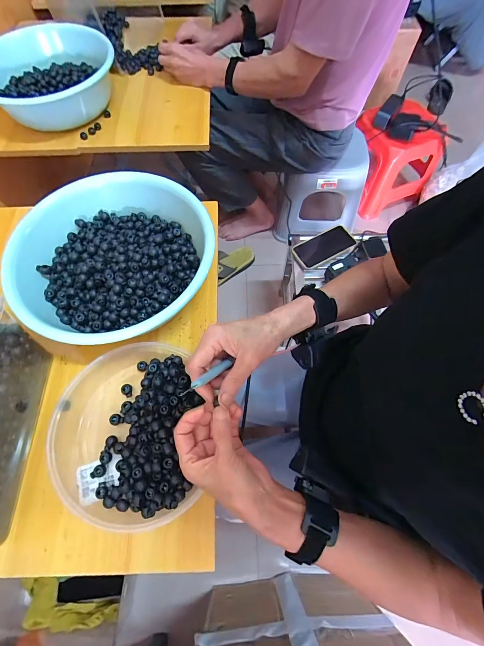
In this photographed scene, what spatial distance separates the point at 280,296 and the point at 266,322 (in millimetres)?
755

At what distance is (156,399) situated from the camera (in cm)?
41.5

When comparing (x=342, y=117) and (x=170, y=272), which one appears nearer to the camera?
(x=170, y=272)

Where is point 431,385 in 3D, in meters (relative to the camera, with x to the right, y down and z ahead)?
(0.238, 0.079, 0.376)

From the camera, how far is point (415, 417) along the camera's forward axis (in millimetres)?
373

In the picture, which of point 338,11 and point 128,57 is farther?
point 128,57

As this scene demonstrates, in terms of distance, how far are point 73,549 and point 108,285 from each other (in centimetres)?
35.3

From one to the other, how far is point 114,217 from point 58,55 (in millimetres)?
511

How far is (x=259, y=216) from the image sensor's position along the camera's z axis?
3.636ft

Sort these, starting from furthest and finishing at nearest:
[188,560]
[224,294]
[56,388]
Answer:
1. [224,294]
2. [56,388]
3. [188,560]

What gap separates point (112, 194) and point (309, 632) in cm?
81.7

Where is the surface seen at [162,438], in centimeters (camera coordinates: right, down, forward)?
(-10.4, 15.1, 39.0)

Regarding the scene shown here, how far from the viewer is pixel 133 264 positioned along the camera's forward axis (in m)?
0.47

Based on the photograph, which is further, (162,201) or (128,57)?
(128,57)

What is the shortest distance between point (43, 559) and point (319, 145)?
981 mm

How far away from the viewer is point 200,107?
0.79 metres

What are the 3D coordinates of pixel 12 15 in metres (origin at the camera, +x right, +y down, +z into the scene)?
(-0.708, -0.945, 0.920)

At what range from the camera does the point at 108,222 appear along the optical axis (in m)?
0.53

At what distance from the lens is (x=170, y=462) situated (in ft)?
1.25

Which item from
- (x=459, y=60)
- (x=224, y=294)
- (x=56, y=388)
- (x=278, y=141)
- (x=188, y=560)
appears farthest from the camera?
(x=459, y=60)

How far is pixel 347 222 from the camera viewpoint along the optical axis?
105.7 cm

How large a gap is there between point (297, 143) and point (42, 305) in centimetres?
70.8

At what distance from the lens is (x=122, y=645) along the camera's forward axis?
68.6 centimetres
